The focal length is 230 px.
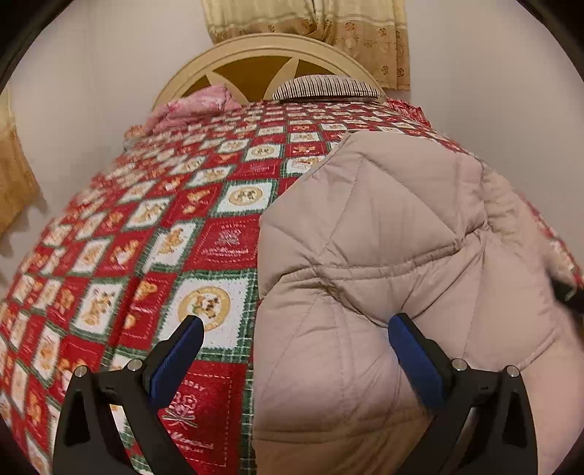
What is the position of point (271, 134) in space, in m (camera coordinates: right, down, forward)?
(-0.063, -0.339, 0.592)

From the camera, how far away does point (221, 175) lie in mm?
408

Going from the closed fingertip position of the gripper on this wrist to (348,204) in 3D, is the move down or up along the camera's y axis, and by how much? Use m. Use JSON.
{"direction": "up", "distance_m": 0.061}

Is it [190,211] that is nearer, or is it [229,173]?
[190,211]

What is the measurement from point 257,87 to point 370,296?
5.551 feet

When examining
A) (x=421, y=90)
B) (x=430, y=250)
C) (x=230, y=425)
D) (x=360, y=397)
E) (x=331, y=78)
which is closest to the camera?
(x=360, y=397)

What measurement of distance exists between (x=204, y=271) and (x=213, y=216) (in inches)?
4.11

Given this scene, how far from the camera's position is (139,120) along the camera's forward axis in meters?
1.30

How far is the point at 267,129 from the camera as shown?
0.63 m

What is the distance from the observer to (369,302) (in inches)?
4.08

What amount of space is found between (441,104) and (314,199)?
2.14 meters

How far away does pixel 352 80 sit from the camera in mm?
1021

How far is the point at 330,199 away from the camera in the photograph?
5.22 inches

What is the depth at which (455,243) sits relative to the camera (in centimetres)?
9.6

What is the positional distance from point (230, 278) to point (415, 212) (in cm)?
17.9

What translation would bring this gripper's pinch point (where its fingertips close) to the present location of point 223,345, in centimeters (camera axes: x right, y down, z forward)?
(-5.7, 4.4, 3.9)

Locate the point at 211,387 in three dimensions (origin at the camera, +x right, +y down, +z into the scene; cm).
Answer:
(-6.3, 10.5, 14.3)

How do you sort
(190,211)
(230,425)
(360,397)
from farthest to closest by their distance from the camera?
(190,211), (230,425), (360,397)

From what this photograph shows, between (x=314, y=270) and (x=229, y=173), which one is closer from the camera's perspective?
(x=314, y=270)

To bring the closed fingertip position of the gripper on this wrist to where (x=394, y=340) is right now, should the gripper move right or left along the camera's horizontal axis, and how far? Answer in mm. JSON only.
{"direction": "right", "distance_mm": 47}

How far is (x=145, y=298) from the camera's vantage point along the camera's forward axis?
20.6cm

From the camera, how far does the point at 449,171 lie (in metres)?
0.11

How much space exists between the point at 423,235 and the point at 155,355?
0.439ft

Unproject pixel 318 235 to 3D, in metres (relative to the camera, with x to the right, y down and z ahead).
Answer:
(0.014, -0.008, 0.125)

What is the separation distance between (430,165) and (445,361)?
0.347 feet

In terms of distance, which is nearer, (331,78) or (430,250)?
(430,250)

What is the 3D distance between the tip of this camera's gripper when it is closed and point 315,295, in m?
0.03
